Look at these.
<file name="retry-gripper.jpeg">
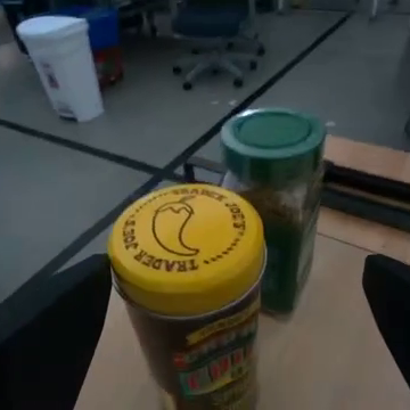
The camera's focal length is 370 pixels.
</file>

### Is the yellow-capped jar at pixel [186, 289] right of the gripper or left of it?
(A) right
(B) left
(B) left

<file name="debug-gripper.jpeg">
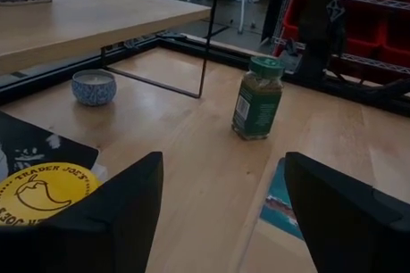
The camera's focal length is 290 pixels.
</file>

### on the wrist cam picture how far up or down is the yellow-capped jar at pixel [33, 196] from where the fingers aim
17 mm down.

